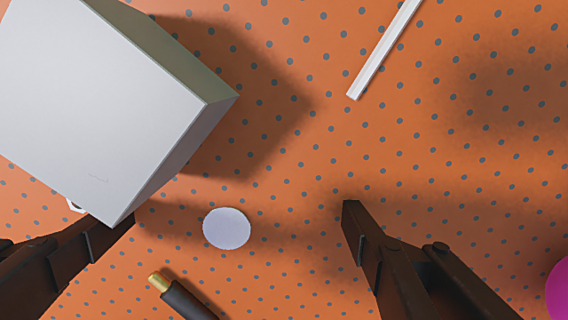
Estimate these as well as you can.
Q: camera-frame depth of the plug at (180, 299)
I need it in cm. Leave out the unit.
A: 12.5
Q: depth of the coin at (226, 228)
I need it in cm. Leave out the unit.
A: 12.0
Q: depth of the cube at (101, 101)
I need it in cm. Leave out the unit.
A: 6.1
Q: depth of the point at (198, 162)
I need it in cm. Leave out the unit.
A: 11.3
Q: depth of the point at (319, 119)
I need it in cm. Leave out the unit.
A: 10.7
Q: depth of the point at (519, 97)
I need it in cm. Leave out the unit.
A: 10.4
